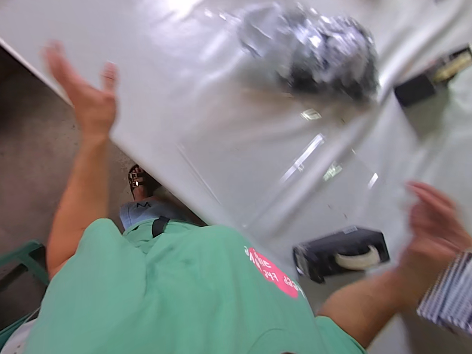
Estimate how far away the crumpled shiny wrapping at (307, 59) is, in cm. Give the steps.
Edge pixels: (238, 38), (376, 57)
True size ≈ 36.6 cm
Size in the image = √((376 - 238)² + (57 - 38)²) = 139 px
Focal length ≈ 200 px
Distance = focal length × true size / size in the image = 200 × 36.6 / 139 = 52.7 cm
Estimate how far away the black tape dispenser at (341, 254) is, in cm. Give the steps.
Edge pixels: (295, 267), (384, 239)
True size ≈ 23.2 cm
Size in the image = √((384 - 295)² + (267 - 239)²) = 93 px
Distance = focal length × true size / size in the image = 200 × 23.2 / 93 = 49.9 cm
